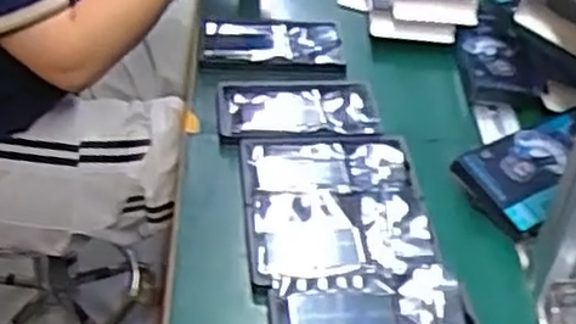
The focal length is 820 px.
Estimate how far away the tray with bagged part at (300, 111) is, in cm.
83.0
